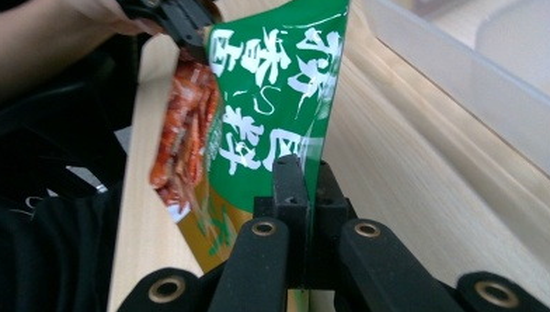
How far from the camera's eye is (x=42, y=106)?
363 mm

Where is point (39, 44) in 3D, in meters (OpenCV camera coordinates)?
(-0.261, -0.124, 0.330)

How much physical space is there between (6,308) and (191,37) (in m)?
0.250

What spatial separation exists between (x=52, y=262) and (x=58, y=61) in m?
0.235

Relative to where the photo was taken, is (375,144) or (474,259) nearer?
(474,259)

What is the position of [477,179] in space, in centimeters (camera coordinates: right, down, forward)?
(10.4, 1.2, 15.8)

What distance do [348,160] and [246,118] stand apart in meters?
0.092

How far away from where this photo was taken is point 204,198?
0.182 metres

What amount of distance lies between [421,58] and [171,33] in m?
0.160

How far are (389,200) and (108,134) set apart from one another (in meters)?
0.439

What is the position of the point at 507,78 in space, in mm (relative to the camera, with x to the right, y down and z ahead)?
(97, -33, 129)

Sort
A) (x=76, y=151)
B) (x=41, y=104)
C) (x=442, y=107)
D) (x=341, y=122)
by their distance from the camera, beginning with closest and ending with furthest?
1. (x=442, y=107)
2. (x=341, y=122)
3. (x=41, y=104)
4. (x=76, y=151)

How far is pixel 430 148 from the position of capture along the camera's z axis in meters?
0.179

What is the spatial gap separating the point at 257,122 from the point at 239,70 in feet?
0.074

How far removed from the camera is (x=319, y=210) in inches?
3.06

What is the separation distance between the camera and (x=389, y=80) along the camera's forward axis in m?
0.224

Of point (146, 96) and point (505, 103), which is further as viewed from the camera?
point (146, 96)

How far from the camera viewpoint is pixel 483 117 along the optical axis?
0.169m

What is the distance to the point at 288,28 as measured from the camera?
0.335 ft

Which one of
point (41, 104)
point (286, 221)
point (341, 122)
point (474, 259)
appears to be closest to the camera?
point (286, 221)

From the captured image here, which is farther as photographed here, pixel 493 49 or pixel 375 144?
pixel 375 144

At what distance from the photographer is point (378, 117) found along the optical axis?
0.682 ft

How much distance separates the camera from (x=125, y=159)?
498mm
